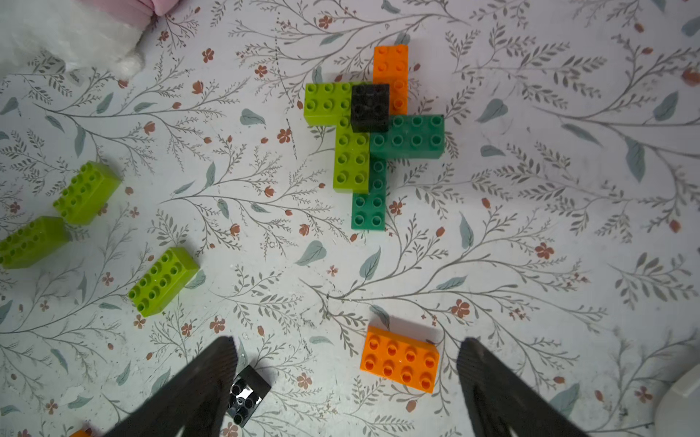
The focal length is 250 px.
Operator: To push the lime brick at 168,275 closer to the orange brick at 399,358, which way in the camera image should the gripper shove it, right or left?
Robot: right
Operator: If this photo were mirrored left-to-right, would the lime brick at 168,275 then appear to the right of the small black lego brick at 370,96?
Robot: yes
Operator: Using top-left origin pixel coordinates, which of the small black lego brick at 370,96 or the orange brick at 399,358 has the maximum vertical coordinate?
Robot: the orange brick
